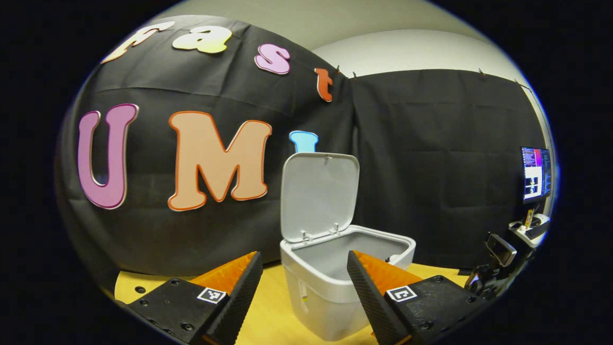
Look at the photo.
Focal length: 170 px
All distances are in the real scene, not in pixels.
How far is the point at (303, 92) away from the point at (347, 245)?
702 mm

Is it the case that the point at (303, 92) lies farther from the camera than the point at (344, 152)?
no

Order the point at (312, 170) and the point at (214, 222) by distance to the camera: which is closest?
the point at (312, 170)

